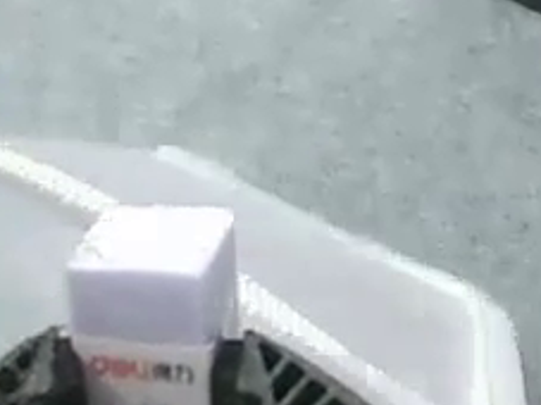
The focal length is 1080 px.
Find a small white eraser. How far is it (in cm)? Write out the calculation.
Position in the image: (156, 268)
Edge pixels: (67, 276), (234, 276)
Size in pixels = 234 - 67 = 167 px
Actual size ≈ 2.1 cm
Depth = focal length × actual size / size in pixels = 1080 × 2.1 / 167 = 13.6 cm
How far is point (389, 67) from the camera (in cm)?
51.5
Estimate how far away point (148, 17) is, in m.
0.539
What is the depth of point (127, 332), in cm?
13.1
